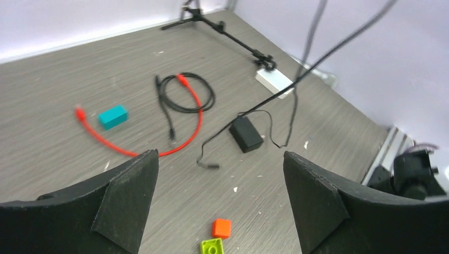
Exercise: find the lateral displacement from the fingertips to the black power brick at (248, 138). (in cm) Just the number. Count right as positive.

5.4

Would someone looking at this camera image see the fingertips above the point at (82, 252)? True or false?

True.

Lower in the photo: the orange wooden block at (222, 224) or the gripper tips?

The orange wooden block at (222, 224).

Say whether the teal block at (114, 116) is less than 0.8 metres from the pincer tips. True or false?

True.

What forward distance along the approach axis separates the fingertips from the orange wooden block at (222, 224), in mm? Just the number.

38

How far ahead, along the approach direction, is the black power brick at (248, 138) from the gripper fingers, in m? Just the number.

0.215

